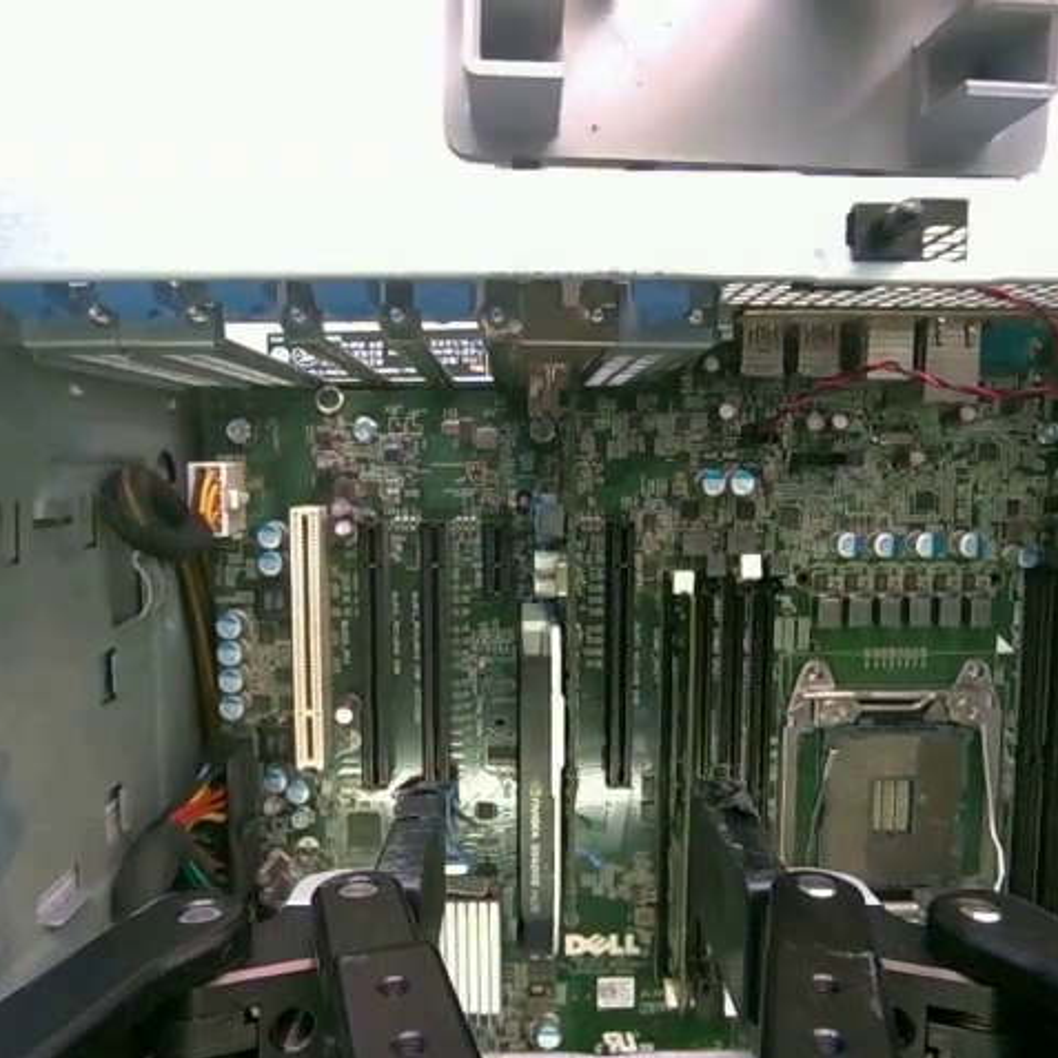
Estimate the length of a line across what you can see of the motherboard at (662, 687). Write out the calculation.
True size: about 27.4 cm
Edges: (223, 712), (1029, 668)
Size in the image = sqrt((1029 - 223)^2 + (712 - 668)^2) = 807 px
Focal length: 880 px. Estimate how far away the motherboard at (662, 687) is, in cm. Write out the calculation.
Depth = focal length * true size / size in the image = 880 * 27.4 / 807 = 29.9 cm
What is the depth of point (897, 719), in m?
0.30
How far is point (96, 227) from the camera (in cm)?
13.7
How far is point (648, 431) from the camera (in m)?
0.29
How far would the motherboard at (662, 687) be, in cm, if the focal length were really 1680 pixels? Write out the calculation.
Depth = focal length * true size / size in the image = 1680 * 27.4 / 807 = 57.0 cm
